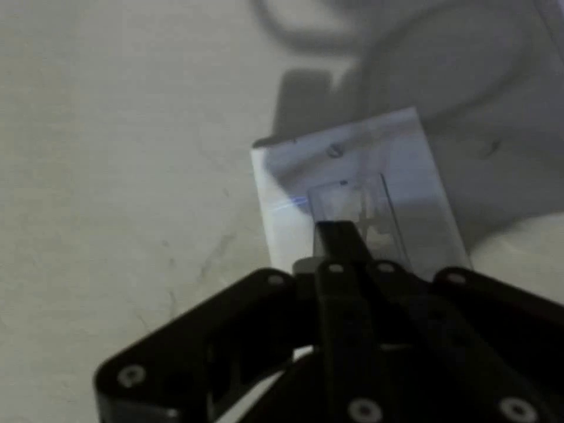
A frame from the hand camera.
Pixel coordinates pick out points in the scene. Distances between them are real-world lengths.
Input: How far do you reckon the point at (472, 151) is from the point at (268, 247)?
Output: About 103 mm apart.
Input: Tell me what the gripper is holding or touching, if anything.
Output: It appears to be touching the switch
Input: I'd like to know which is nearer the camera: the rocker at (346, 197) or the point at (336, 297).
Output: The point at (336, 297) is closer to the camera.
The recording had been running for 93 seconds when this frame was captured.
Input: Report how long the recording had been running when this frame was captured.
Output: The recording had been running for 93 seconds.
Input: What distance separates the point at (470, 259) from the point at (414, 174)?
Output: About 44 mm.
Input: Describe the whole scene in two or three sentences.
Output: A dark mechanical gripper reaches in from the bottom of the view toward a white square plate that looks like a light switch. The plate sits at a tilt on a pale, slightly marked surface. Soft shadows, including a looping cable-like one, fall across the upper right.
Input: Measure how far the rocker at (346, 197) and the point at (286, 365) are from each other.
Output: Just about 98 mm.
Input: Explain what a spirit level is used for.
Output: A spirit level is used to check whether a surface is perfectly horizontal or vertical.
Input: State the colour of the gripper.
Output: Black
